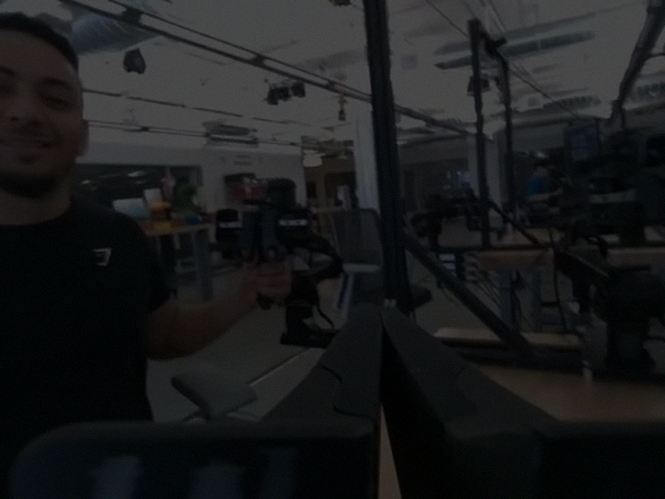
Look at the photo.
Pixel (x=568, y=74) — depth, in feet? ~14.7 feet.
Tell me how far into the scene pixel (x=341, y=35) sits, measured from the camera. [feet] ~14.1 feet.
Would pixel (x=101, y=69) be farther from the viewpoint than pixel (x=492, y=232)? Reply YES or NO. YES.
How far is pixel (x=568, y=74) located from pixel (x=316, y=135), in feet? ~9.1 feet.
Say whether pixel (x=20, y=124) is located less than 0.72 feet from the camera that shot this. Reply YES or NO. NO.
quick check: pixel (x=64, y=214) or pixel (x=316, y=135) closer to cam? Pixel (x=64, y=214).
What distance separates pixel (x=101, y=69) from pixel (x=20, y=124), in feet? ~16.2 feet.
